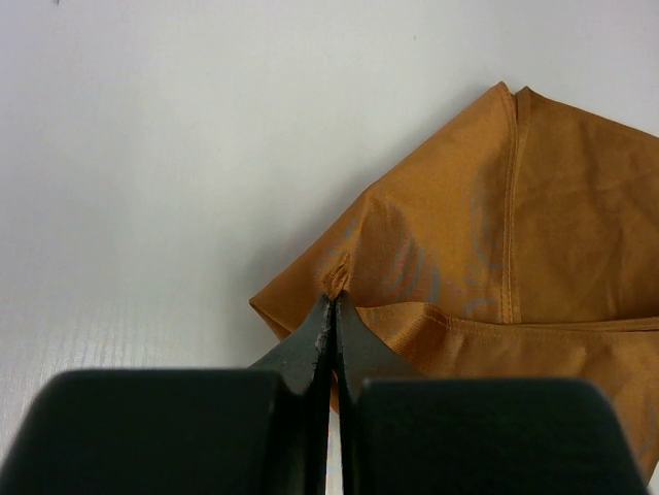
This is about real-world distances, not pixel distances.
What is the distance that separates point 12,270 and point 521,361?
0.825 ft

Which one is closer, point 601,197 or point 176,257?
point 176,257

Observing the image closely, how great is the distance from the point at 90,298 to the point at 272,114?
0.404 ft

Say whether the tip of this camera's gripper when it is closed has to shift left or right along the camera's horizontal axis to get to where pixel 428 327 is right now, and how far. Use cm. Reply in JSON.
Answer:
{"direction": "right", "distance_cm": 5.0}

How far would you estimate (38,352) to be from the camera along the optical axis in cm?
15.8

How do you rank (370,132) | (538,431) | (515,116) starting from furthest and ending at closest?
(515,116) > (370,132) > (538,431)

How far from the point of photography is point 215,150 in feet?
0.650

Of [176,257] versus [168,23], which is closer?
[176,257]

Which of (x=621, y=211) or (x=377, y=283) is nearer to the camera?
(x=377, y=283)

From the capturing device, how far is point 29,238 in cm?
16.5

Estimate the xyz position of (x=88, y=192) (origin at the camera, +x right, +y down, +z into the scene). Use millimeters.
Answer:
(-108, -25, 175)

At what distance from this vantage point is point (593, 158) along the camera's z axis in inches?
11.14

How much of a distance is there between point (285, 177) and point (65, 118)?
0.335ft

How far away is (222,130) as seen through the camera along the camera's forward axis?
201mm

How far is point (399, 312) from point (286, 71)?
0.143 meters

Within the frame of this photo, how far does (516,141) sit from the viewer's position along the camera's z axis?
25.0cm

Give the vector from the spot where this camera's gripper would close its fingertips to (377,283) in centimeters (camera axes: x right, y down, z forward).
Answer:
(2.3, -0.2, 5.3)

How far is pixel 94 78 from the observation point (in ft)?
0.611

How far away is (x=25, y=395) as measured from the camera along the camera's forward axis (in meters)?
0.153

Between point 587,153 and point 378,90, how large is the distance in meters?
0.161

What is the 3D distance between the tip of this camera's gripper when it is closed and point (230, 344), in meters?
0.061

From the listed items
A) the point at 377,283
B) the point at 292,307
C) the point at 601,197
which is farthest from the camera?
the point at 601,197

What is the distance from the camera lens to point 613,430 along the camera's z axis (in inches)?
1.24

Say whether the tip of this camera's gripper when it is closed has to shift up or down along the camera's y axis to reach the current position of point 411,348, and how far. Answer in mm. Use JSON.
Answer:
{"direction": "down", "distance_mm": 31}

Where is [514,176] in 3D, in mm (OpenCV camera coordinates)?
(111, -45, 248)

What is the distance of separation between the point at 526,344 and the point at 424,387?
0.745 feet

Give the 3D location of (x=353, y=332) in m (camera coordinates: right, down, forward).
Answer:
(0.005, 0.022, 0.106)
